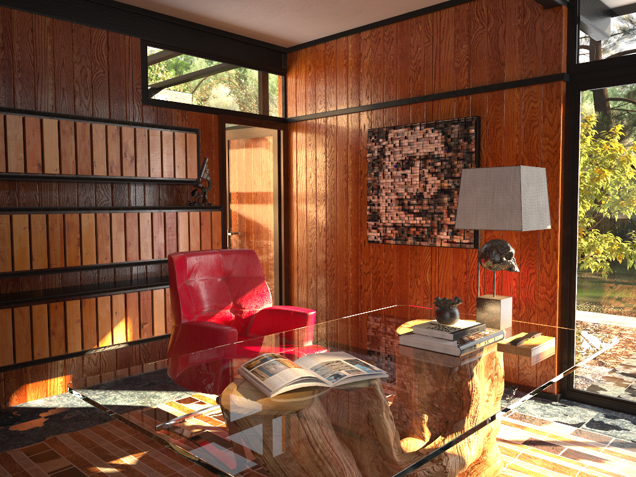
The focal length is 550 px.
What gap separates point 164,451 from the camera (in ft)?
8.87

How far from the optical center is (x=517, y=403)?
1.61 meters

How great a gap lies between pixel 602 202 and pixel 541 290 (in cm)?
63

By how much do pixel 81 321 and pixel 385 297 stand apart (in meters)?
2.15

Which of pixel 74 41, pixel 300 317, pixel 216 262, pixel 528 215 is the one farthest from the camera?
pixel 74 41

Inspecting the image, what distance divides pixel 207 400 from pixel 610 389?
2.63 metres

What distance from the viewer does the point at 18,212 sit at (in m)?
3.06

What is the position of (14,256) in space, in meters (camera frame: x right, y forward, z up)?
(-1.67, 3.03, -0.10)

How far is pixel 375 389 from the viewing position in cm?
170

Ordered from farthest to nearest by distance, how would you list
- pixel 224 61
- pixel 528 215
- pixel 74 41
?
pixel 224 61 > pixel 74 41 > pixel 528 215

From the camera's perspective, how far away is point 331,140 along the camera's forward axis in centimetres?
453

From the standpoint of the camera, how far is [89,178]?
11.0 feet

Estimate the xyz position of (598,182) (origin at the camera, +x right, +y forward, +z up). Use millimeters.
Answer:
(1640, 3221, 329)

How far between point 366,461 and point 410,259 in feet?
9.52

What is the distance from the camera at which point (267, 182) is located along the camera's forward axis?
197 inches

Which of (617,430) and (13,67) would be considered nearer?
(617,430)

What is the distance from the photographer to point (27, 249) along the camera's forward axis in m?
3.07

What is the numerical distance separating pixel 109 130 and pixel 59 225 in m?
0.66

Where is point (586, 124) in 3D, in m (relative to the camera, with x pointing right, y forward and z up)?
(1.58, 3.25, 0.67)

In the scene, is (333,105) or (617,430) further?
(333,105)

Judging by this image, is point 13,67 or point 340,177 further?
point 340,177

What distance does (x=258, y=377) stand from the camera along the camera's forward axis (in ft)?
5.81

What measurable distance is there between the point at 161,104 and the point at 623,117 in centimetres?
301
